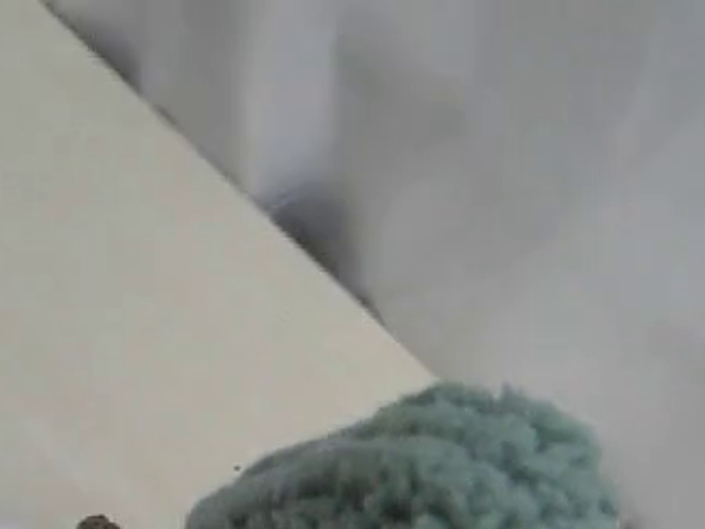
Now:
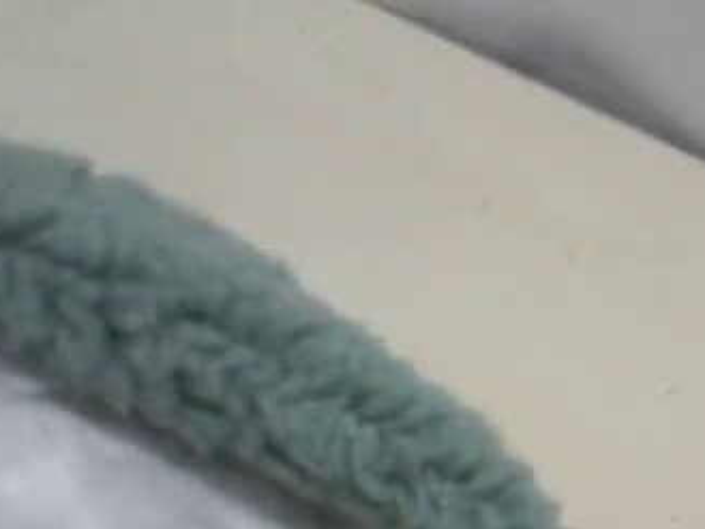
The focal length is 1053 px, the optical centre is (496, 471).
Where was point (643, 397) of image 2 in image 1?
out of view
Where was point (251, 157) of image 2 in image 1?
hidden
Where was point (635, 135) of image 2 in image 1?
out of view
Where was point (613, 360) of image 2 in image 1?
out of view
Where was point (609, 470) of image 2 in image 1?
out of view
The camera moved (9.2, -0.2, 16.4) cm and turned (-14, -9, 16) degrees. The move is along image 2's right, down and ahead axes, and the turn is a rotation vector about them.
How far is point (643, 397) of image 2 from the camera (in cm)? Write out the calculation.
Match in image 1: out of view, so can't triangulate
Depth: about 33.0 cm
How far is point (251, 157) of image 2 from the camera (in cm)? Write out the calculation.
Match in image 1: hidden, so can't triangulate
Depth: about 31.8 cm
